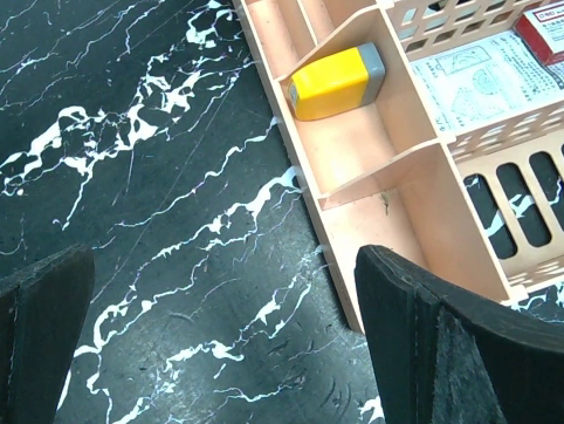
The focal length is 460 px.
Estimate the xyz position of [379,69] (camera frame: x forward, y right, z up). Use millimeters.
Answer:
(257, 54, 79)

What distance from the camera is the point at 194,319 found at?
29.6 centimetres

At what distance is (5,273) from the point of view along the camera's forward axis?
30.0 cm

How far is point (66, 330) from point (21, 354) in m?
0.026

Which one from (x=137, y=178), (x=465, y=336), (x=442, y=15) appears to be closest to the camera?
(x=465, y=336)

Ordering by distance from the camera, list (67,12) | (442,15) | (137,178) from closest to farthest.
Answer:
(442,15) → (137,178) → (67,12)

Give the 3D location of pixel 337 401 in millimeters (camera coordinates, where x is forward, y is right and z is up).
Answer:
(288, 34, -116)

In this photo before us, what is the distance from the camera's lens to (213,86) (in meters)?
0.329

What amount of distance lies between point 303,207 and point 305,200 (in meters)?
0.010

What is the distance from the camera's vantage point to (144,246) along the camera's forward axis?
1.002 ft

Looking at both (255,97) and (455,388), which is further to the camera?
(255,97)

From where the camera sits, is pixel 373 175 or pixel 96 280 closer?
pixel 373 175

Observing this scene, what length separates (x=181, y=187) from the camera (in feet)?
1.030

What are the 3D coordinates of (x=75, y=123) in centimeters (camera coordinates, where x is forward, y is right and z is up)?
(32.3, -15.0, 6.4)

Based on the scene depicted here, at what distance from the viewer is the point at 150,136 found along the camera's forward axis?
0.321 meters

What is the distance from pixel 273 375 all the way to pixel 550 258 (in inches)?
7.50

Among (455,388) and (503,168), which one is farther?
(503,168)

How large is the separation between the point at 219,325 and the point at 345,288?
0.086 meters

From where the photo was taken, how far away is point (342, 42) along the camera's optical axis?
263 mm

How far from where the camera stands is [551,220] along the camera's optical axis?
1.010 feet

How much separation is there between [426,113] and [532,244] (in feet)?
0.445

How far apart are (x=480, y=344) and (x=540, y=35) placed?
30.0 cm

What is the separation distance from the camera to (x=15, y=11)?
34.1 centimetres
